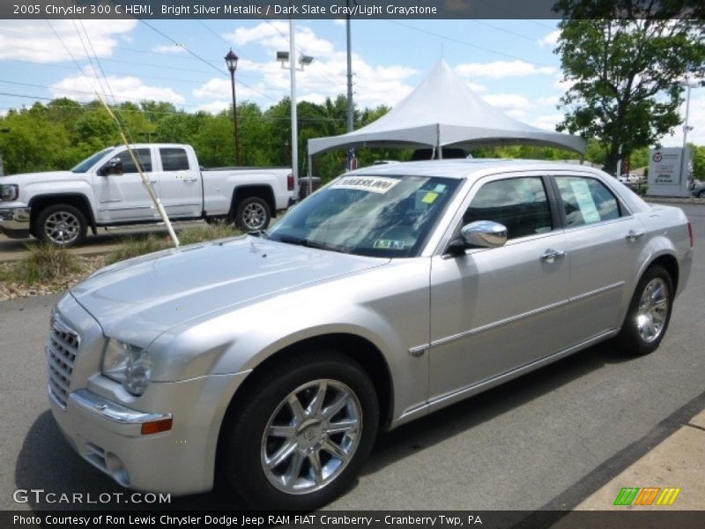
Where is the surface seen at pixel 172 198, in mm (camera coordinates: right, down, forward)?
(-3744, -1364, 12156)

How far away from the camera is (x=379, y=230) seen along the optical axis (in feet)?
11.4

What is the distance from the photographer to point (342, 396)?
9.29 ft

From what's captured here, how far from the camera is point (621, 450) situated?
332 cm

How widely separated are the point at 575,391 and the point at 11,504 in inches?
140

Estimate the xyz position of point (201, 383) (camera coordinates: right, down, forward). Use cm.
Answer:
(-61, 48, 236)

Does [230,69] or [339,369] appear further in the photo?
[230,69]

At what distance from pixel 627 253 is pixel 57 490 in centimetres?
406

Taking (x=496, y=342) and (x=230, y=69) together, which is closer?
(x=496, y=342)

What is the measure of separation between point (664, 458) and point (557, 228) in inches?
61.1

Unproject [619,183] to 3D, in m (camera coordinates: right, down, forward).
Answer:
(2.21, -0.67, 4.83)

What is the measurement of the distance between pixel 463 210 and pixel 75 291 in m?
2.24

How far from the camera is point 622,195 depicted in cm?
473

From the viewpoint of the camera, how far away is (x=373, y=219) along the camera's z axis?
3.58m

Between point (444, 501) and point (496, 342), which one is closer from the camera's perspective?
point (444, 501)

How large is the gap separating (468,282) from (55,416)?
7.24ft

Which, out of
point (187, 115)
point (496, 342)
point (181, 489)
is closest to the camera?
point (181, 489)

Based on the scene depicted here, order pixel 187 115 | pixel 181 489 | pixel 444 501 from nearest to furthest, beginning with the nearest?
pixel 181 489
pixel 444 501
pixel 187 115

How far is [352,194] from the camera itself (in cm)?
396

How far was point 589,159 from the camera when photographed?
75000 mm

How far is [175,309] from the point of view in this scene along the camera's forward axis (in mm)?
2580

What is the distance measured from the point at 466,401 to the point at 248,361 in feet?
6.77

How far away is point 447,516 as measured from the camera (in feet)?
9.02
